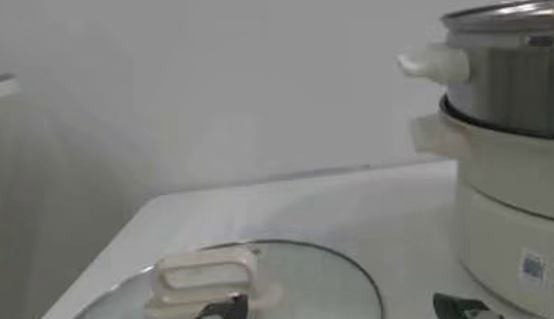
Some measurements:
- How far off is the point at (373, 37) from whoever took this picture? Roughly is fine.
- 0.65 meters
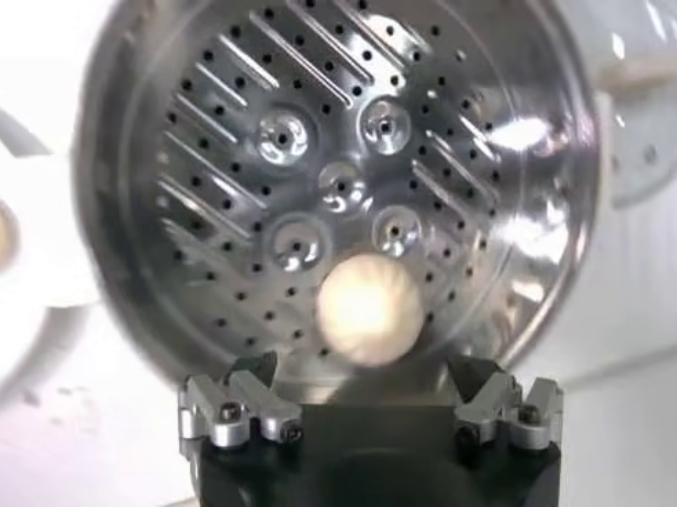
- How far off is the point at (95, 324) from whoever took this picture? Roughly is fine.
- 0.44 meters
